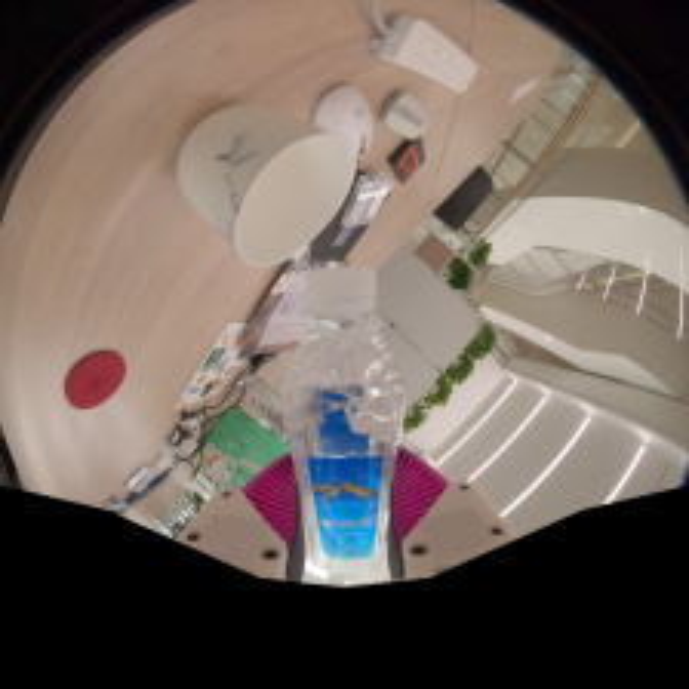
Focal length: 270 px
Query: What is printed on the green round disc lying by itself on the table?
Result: The round disc lying by itself on the table is red, not green.
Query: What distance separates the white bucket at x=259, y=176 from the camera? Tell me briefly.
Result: 10.5 centimetres from the camera.
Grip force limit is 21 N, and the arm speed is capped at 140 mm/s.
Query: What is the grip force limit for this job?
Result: The grip force limit is 21 N.
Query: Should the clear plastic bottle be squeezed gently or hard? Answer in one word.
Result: Gently
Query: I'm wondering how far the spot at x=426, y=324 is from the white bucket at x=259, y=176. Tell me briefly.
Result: 292.6 centimetres
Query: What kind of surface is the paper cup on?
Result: A light wood-look tabletop
